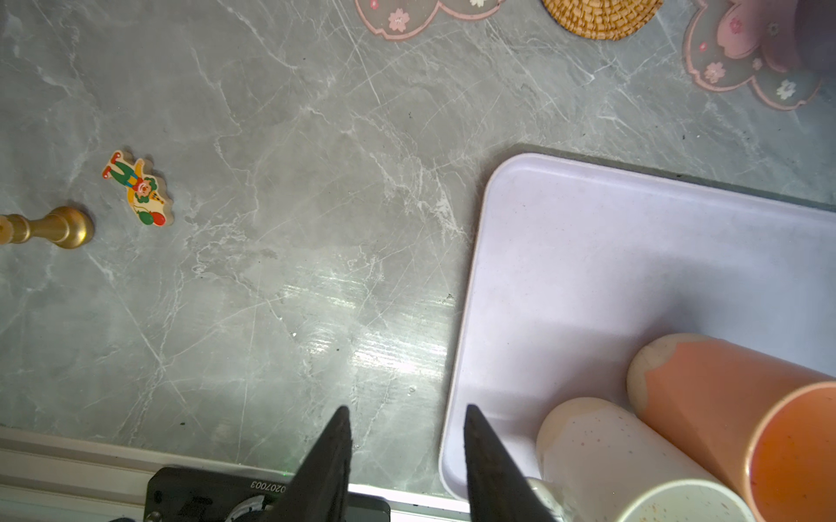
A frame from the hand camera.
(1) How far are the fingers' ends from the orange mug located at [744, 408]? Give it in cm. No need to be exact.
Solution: 20
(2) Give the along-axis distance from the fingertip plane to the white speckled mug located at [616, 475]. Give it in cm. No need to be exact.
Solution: 4
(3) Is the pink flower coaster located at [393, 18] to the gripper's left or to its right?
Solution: left
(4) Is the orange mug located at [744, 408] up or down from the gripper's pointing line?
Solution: down
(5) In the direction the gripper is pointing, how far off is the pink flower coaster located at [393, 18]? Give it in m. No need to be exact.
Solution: 0.21
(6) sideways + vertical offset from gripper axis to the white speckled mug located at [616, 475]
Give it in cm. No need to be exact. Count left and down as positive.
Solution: (-12, 10)
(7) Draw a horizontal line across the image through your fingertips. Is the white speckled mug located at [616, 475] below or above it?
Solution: below
